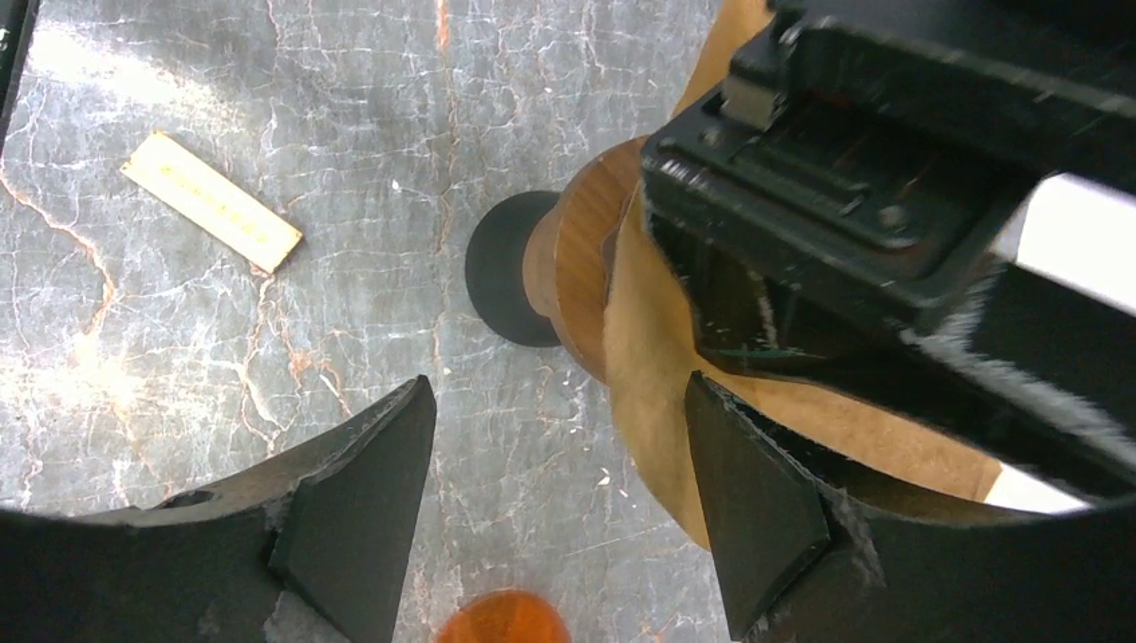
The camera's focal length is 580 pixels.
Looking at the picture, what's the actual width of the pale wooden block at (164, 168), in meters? Something like 0.024 m.
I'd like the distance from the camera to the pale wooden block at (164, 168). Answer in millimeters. Looks like 259 mm.
